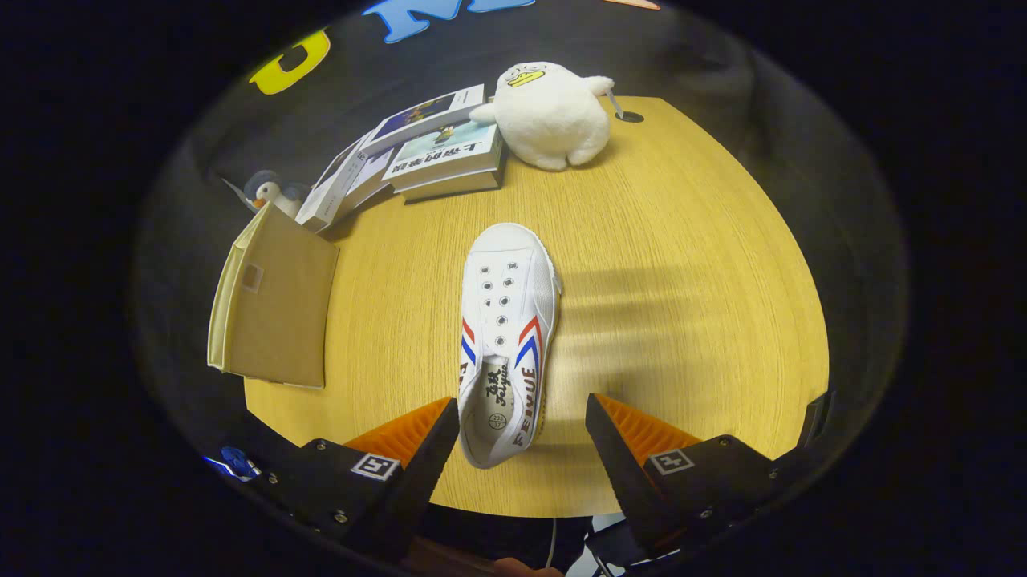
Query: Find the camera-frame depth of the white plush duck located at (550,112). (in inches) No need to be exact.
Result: 9 inches.
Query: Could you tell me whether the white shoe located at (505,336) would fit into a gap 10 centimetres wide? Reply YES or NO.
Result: YES.
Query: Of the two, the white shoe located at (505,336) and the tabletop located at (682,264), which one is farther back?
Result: The tabletop.
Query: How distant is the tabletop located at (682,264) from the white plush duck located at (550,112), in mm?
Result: 245 millimetres.
